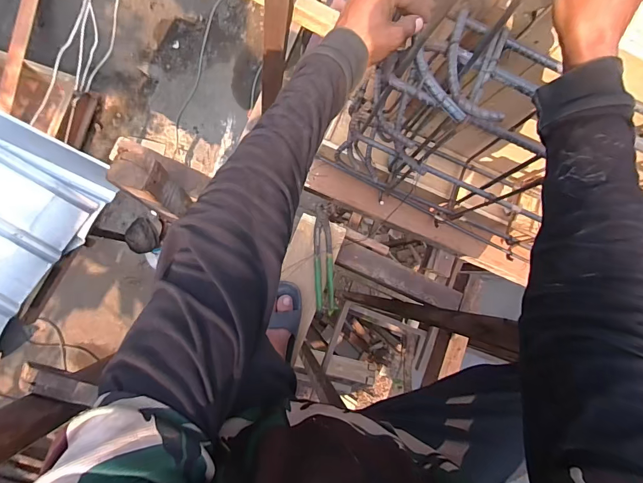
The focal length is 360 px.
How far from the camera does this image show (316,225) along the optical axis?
2.461 ft

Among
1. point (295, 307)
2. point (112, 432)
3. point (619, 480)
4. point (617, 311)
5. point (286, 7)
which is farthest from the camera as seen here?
point (286, 7)

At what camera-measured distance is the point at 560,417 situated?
28.3 centimetres

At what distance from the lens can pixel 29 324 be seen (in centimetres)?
173.0

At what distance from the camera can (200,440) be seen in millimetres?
224

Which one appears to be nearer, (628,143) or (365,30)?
(628,143)

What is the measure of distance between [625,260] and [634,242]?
16mm

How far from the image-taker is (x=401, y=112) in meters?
0.596

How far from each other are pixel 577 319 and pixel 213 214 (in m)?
0.318

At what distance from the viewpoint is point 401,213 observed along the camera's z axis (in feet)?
2.865

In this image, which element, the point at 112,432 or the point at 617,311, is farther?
the point at 617,311

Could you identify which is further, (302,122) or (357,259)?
(357,259)

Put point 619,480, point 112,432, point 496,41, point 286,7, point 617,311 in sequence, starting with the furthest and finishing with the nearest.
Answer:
point 286,7, point 496,41, point 617,311, point 619,480, point 112,432

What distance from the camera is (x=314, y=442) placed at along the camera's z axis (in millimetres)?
293

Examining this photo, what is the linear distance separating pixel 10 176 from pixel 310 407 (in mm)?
1847

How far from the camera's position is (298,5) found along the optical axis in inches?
40.44

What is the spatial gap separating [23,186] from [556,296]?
6.489 feet

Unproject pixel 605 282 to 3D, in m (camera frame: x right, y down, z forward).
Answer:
(0.235, 0.034, 0.299)

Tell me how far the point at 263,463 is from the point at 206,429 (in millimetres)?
54

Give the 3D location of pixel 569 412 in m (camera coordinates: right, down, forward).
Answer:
(0.190, 0.131, 0.276)

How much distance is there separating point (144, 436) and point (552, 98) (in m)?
0.415

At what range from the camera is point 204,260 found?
0.866ft

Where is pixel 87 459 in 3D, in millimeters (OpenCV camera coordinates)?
(-121, 113, 187)
